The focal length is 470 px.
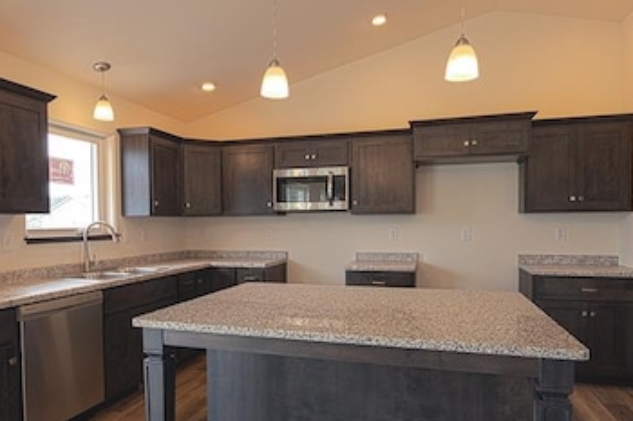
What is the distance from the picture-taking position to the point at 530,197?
13.8 ft

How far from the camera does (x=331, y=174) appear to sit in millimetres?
4650

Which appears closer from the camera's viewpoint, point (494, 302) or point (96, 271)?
point (494, 302)

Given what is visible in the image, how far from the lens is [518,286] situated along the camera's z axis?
4.46m

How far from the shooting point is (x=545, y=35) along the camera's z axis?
178 inches

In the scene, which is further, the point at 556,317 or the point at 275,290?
the point at 556,317

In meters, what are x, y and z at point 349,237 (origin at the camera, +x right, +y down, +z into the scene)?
(0.35, 0.30, 4.94)

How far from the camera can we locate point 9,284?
10.2 ft

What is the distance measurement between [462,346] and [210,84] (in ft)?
12.4

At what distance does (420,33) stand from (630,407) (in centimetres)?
370

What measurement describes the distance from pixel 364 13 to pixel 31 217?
3081 mm

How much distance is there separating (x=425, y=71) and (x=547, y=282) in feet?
7.77

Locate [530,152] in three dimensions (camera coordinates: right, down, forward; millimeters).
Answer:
(1888, -493, 4175)

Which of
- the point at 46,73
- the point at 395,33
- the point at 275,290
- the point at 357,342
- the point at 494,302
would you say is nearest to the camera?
the point at 357,342

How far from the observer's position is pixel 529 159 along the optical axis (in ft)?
13.7

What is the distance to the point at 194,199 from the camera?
488 cm

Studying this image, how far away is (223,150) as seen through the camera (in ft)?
16.5

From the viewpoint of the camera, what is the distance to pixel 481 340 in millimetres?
1562

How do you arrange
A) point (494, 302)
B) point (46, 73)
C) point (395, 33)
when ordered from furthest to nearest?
point (395, 33), point (46, 73), point (494, 302)

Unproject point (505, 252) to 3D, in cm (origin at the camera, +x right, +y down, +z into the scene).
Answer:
(183, 42, 452)

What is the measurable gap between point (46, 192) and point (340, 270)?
2.88 m

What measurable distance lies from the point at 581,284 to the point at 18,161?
4.16 meters
